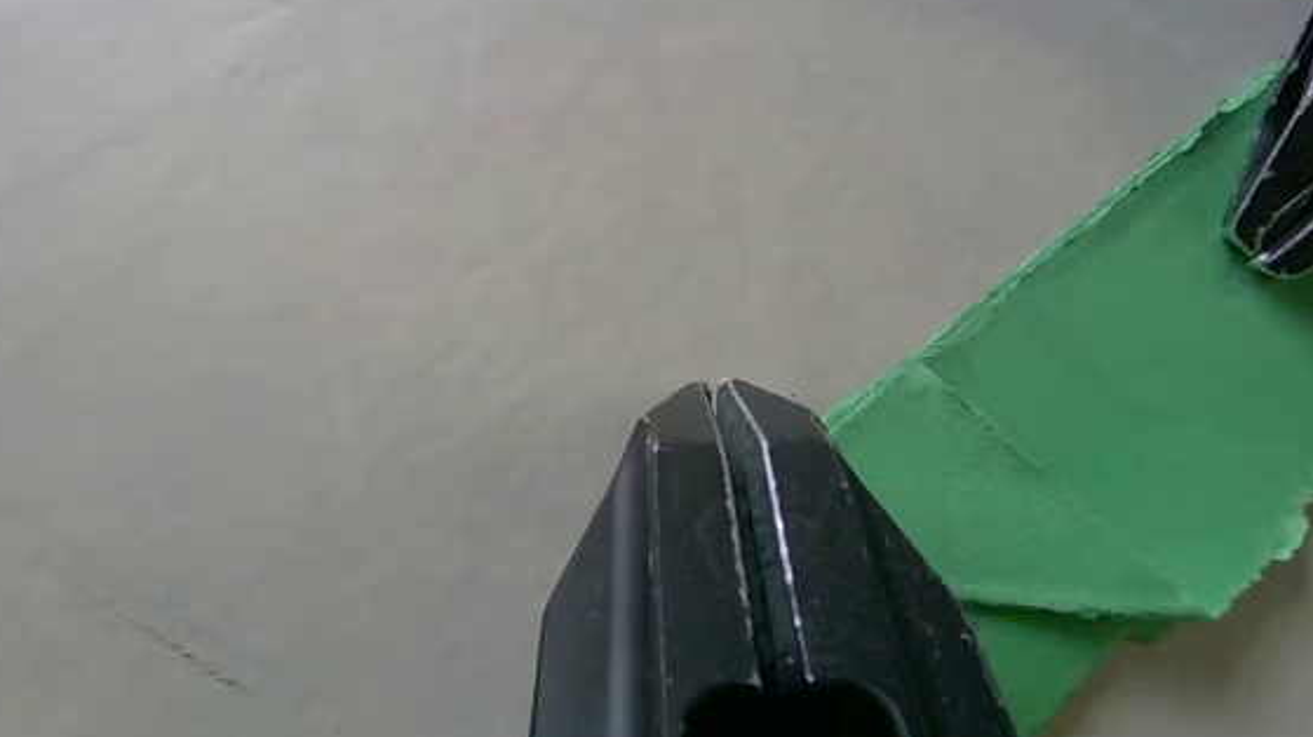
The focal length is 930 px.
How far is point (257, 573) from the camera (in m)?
0.094
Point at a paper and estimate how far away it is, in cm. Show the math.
Position in the image: (1114, 440)
Edges: (1033, 258), (1270, 559)
Span in the image = √((1270 − 1033)² + (559 − 258)²) = 383 px
True span ≈ 4.3 cm
Distance = focal length × true span ÷ span in the image = 930 × 4.3 ÷ 383 = 10.4 cm
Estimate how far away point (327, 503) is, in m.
0.099
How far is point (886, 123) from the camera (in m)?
0.127
